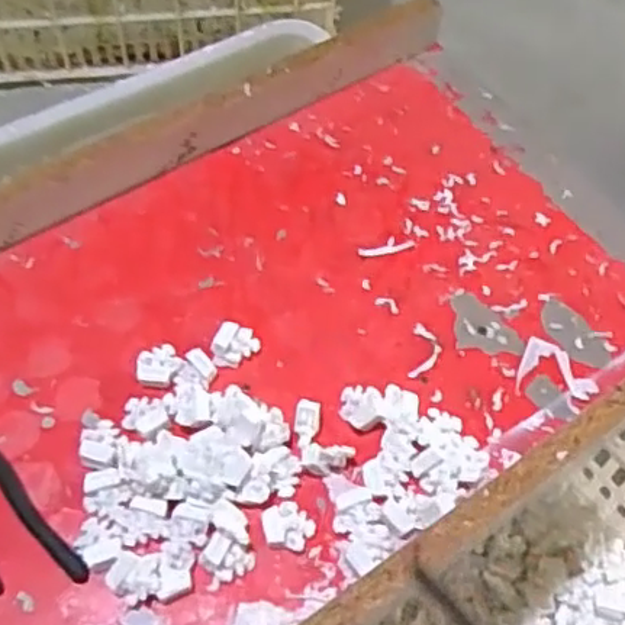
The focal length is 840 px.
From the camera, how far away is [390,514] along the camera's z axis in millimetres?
512

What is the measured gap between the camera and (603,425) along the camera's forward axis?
0.512 m

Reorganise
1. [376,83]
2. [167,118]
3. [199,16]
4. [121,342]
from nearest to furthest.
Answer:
1. [121,342]
2. [167,118]
3. [376,83]
4. [199,16]

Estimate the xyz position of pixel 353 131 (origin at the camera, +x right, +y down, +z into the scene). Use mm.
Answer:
(33, -150, 683)

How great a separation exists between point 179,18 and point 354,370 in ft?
2.241

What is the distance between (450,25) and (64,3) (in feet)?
1.805

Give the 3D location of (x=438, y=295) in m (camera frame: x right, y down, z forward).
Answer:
(0.091, -0.013, 0.606)

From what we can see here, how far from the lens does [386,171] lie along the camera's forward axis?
66.4 centimetres

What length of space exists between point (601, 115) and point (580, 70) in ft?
0.319

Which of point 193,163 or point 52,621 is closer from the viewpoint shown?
point 52,621

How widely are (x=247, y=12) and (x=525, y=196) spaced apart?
0.567m

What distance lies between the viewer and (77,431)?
1.773 feet

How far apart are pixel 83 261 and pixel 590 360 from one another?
0.363 meters

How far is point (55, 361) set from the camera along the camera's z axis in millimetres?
564

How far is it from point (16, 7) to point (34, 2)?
0.024m

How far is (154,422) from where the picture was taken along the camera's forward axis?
1.759 feet

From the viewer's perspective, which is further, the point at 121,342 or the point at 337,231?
the point at 337,231

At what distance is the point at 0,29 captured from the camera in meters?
1.043

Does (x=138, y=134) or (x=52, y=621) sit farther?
(x=138, y=134)

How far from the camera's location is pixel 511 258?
62.6 centimetres

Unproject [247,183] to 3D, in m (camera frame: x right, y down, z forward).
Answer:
(-0.051, -0.101, 0.651)

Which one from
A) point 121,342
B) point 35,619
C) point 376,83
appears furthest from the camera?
point 376,83

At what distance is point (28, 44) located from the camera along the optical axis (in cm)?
106.6
